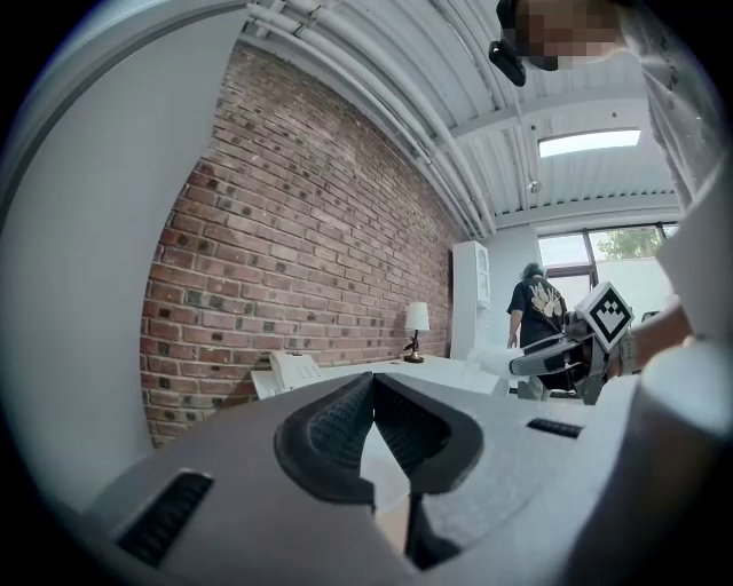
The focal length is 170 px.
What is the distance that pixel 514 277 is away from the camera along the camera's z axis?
2.269 meters

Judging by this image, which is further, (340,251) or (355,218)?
(355,218)

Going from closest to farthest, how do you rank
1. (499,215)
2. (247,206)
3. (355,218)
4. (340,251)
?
1. (247,206)
2. (340,251)
3. (355,218)
4. (499,215)

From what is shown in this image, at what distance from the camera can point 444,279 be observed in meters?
1.755

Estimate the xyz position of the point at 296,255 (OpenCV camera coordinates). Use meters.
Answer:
(-0.308, -0.148, 0.683)

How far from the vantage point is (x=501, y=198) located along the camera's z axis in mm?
2108

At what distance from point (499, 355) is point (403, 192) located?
1408 mm

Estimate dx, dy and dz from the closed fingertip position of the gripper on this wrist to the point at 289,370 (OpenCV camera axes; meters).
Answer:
(-0.247, 0.181, 0.350)

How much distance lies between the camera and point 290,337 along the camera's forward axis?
2.128 ft

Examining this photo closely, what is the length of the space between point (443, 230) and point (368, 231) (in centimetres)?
127.0

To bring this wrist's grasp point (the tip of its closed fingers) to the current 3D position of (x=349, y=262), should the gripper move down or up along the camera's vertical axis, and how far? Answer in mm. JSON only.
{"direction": "up", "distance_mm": 201}

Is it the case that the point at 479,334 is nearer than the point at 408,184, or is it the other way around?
the point at 408,184

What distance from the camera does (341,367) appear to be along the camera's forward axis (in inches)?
30.66

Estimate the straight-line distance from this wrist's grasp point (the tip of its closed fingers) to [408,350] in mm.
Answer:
1178

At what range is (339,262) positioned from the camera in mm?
837

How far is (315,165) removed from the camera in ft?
2.440

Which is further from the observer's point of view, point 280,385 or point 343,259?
point 343,259

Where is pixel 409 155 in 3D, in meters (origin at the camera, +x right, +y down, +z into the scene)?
(0.389, -1.344, 1.427)

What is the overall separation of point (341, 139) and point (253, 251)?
886mm

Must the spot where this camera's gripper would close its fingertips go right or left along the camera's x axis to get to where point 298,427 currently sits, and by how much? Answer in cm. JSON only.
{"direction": "left", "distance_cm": 3.2}

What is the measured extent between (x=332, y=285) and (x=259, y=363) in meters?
0.453

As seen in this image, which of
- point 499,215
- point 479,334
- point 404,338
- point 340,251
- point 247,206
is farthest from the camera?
point 499,215

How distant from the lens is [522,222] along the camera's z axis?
2194 millimetres

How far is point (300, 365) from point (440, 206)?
210.1cm

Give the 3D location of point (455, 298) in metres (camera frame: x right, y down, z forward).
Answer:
(0.901, 0.073, 1.721)

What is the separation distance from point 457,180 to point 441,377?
1.886m

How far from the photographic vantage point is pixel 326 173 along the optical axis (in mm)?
791
